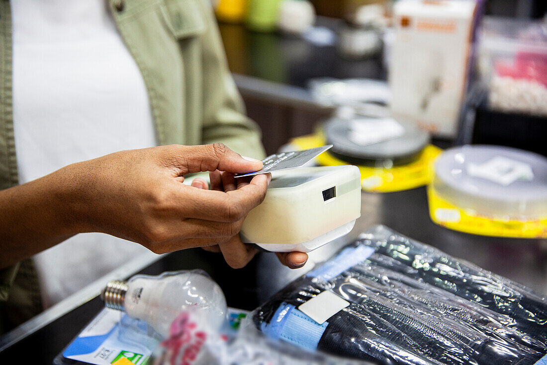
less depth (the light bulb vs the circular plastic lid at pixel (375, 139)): light bulb
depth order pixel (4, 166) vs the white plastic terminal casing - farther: pixel (4, 166)
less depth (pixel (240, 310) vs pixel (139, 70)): pixel (240, 310)
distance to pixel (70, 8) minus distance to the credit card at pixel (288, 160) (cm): 15.9
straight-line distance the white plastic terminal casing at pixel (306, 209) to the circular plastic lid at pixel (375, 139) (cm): 31.9
